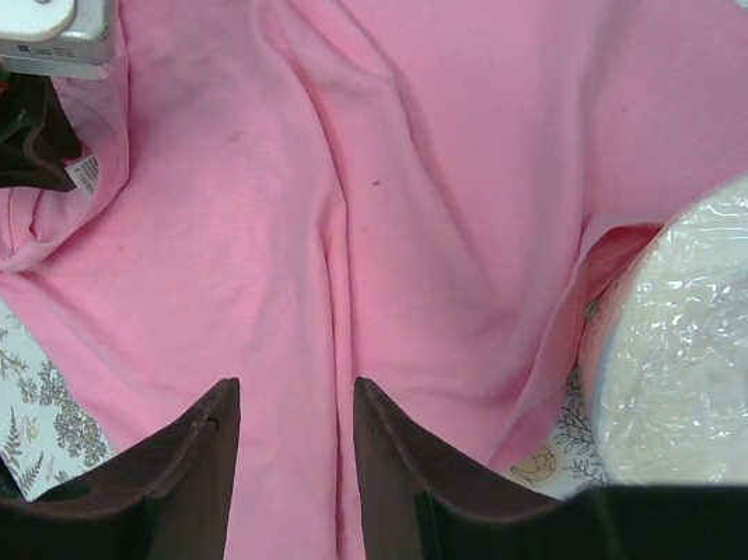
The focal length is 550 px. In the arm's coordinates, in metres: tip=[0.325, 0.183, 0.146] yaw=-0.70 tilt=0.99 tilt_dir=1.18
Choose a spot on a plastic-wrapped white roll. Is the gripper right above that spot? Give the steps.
Plastic-wrapped white roll: pixel (666, 340)
Going straight down, the gripper lands at: (409, 372)
Gap right in the picture ≈ 0.089 m
Gap up in the picture ≈ 0.014 m
Picture right, in the arm's axes = (cos(yaw), sin(yaw)) = (cos(-0.70), sin(-0.70)) = (0.765, -0.644)
Picture up, in the arm's axes = (-sin(yaw), cos(yaw)) = (0.644, 0.765)
Move = gap right × picture right + gap up × picture up = 0.089 × (0.765, -0.644) + 0.014 × (0.644, 0.765) = (0.077, -0.047) m
New position = tip + move = (0.325, 0.183) + (0.077, -0.047) = (0.402, 0.136) m
Length of the move = √(0.077² + (-0.047)²) = 0.090 m
Lined up (within 0.02 m)? 0.090 ≥ 0.02, so no
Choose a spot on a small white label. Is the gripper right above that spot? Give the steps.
Small white label: pixel (83, 172)
Going straight down, the gripper lands at: (409, 372)
Gap right in the picture ≈ -0.183 m
Gap up in the picture ≈ 0.113 m
Picture right, in the arm's axes = (cos(yaw), sin(yaw)) = (cos(-0.70), sin(-0.70)) = (0.765, -0.644)
Picture up, in the arm's axes = (-sin(yaw), cos(yaw)) = (0.644, 0.765)
Move = gap right × picture right + gap up × picture up = -0.183 × (0.765, -0.644) + 0.113 × (0.644, 0.765) = (-0.067, 0.204) m
New position = tip + move = (0.325, 0.183) + (-0.067, 0.204) = (0.258, 0.387) m
Length of the move = √((-0.067)² + 0.204²) = 0.215 m
Lined up (within 0.02 m)? 0.215 ≥ 0.02, so no
